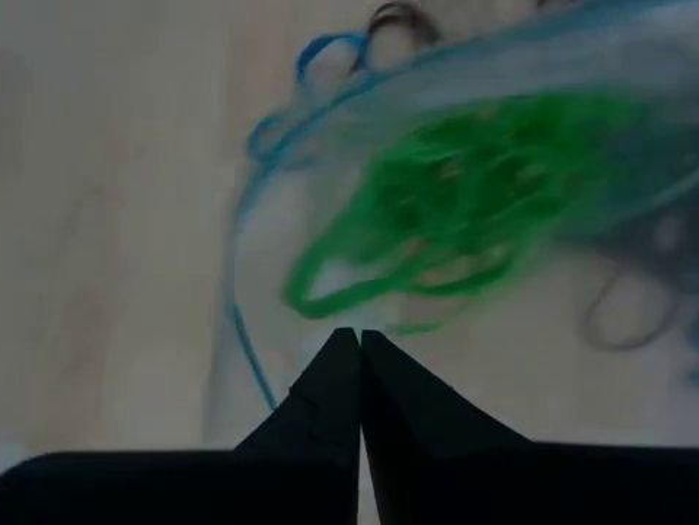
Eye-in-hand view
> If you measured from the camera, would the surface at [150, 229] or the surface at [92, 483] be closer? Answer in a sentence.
The nearer to the camera, of the surface at [150, 229] and the surface at [92, 483], is the surface at [92, 483].
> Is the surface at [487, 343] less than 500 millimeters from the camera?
yes
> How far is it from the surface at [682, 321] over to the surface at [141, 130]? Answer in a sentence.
The actual distance between the surface at [682, 321] and the surface at [141, 130] is close to 264 millimeters.
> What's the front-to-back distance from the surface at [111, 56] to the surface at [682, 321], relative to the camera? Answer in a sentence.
The distance from the camera to the surface at [682, 321] exceeds that to the surface at [111, 56] by 32 millimeters.
